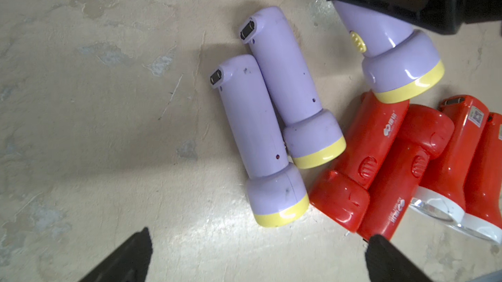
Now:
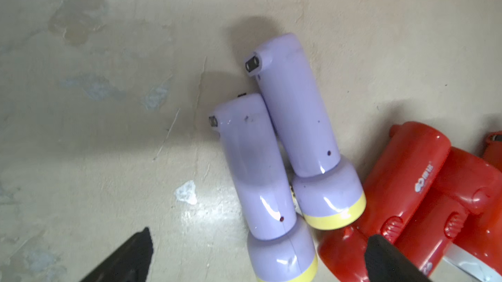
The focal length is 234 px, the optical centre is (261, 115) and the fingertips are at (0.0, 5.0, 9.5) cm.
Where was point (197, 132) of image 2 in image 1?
[197, 96]
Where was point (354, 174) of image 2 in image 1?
[334, 119]
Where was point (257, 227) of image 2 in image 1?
[254, 166]
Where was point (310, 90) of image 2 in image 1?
[295, 49]
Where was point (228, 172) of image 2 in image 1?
[226, 128]
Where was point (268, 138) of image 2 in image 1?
[262, 89]
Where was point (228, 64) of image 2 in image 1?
[224, 37]
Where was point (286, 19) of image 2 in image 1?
[271, 3]
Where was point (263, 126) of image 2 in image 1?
[258, 80]
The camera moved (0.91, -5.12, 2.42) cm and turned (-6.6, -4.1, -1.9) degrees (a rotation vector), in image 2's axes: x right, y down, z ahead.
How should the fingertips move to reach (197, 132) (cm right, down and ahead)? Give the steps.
Match in image 1: (197, 96)
Lens distortion: small
Without the rotation = (197, 96) rotated by (6.6, 4.1, 1.9) degrees = (215, 67)
Shift in y = 67 − 132 = -65 px
Pixels from centre = 67 − 115 = -48 px
Depth = (focal length × move down − pixels from centre × move ahead) ÷ shift = (234 × (-5.12) − (-48) × 2.42) ÷ (-65) = (-1198.08 − (-116.16)) ÷ (-65) = -1081.92 ÷ (-65) = 16.6 cm
Right of the camera = (x − centre x) × depth ÷ focal length = (197 − 261) × 16.6 ÷ 234 = -4.5 cm
Down from the camera = (y − centre y) × depth ÷ focal length = (132 − 115) × 16.6 ÷ 234 = 1.2 cm
Offset = (right, down, depth) − fingertips = (-4.5, 1.2, 16.6) − (0.0, 5.0, 9.5) = (-4.5, -3.8, 7.1) cm
If I closed now, would that point be between the fingertips? no
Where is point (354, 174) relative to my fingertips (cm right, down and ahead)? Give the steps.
Match in image 1: (334, 119)
Lens distortion: small
Without the rotation = (334, 119) rotated by (6.6, 4.1, 1.9) degrees = (353, 95)
Shift in y = 95 − 174 = -79 px
Pixels from centre = 95 − 115 = -20 px
Depth = (focal length × move down − pixels from centre × move ahead) ÷ shift = (234 × (-5.12) − (-20) × 2.42) ÷ (-79) = (-1198.08 − (-48.4)) ÷ (-79) = -1149.68 ÷ (-79) = 14.6 cm
Right of the camera ≈ 5.8 cm
Down from the camera ≈ 3.4 cm
Offset = (right, down, depth) − fingertips = (5.8, 3.4, 14.6) − (0.0, 5.0, 9.5) = (5.8, -1.6, 5.1) cm
If I closed now, would that point be between the fingertips? no
